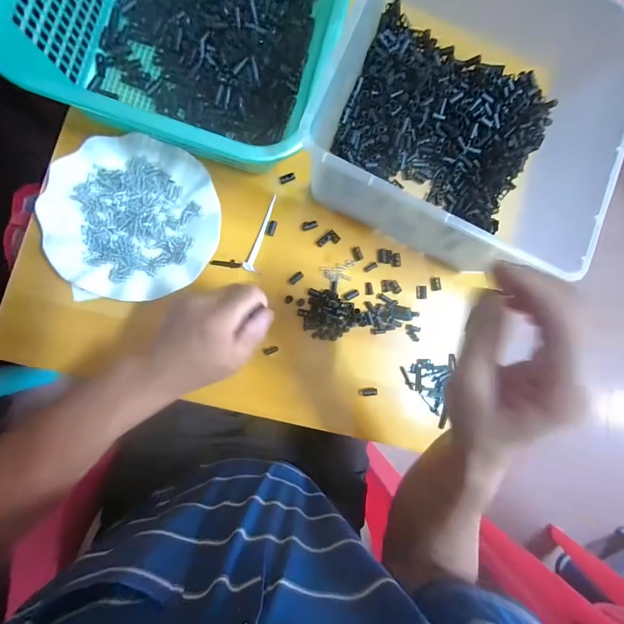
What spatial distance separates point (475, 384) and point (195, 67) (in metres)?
0.447

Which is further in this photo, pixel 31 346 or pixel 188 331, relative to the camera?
pixel 31 346

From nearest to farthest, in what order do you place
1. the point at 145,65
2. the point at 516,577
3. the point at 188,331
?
the point at 188,331
the point at 145,65
the point at 516,577

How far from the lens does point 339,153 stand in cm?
39.4

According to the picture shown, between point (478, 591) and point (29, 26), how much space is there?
0.661m

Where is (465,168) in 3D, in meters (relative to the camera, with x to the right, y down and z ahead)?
(0.209, -0.195, 0.413)

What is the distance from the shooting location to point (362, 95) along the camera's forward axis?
0.389 meters

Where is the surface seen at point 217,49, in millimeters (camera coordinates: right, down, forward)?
(-111, -310, 359)

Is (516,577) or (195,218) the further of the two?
(516,577)

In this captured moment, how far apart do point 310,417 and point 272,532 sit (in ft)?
0.468

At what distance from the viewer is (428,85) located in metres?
0.390

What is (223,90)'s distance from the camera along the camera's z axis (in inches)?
14.30

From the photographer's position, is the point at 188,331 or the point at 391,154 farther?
the point at 391,154

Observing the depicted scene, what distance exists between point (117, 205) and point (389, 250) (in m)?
0.335

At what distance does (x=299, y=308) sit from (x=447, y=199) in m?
0.256

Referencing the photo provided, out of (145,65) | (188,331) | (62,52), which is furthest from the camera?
(145,65)

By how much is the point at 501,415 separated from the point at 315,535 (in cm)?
20.7

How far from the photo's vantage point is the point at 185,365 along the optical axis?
0.877 ft

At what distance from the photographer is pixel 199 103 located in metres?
0.364

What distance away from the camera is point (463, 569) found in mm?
303

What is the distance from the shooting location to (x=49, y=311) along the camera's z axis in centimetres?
35.2

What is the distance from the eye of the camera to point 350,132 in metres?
0.387

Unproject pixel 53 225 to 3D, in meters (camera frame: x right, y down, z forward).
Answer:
(-0.280, -0.093, 0.330)
